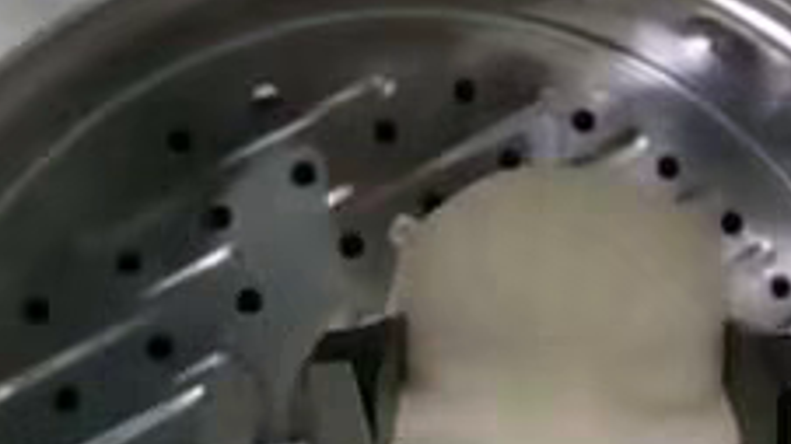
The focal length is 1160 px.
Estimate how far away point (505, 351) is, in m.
0.229
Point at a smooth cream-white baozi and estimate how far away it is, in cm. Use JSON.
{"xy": [558, 323], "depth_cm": 22.9}
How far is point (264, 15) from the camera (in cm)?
27.8
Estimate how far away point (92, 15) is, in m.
0.238
